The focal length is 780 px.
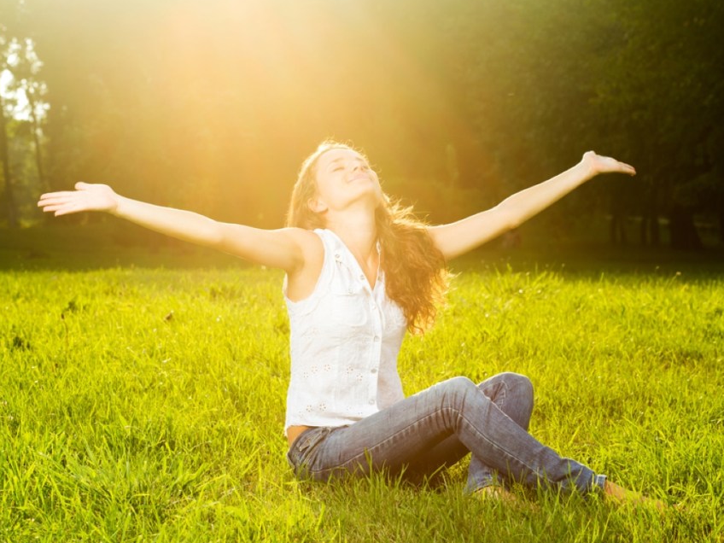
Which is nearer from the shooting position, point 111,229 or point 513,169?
point 513,169

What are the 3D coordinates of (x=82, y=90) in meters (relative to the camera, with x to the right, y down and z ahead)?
(-11.91, -7.73, 32.90)

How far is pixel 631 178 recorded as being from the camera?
33745 mm

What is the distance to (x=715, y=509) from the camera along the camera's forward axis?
12.4 feet

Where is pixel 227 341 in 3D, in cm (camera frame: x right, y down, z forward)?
(-124, 64, 719)

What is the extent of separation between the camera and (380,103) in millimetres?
36945

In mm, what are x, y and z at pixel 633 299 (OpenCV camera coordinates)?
(3465, 355, 10119)

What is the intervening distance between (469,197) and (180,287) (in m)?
22.3

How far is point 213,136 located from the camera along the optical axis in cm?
3075

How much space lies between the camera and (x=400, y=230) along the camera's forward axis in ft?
15.4

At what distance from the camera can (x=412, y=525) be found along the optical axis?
3.52 meters

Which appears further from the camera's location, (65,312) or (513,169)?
(513,169)

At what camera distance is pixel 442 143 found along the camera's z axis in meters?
38.4

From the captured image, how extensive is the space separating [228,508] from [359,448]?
705 millimetres

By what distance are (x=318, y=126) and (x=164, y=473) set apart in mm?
31346

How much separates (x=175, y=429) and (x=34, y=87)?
55.4 metres

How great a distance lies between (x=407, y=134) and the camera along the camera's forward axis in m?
37.9

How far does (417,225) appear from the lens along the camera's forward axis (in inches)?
188

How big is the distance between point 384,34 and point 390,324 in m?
33.9

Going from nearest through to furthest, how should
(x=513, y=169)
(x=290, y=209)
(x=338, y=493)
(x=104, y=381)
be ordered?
1. (x=338, y=493)
2. (x=290, y=209)
3. (x=104, y=381)
4. (x=513, y=169)

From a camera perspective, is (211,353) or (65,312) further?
(65,312)

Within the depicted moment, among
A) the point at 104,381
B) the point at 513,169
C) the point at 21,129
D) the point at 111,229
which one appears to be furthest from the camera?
the point at 21,129

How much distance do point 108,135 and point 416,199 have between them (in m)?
12.5
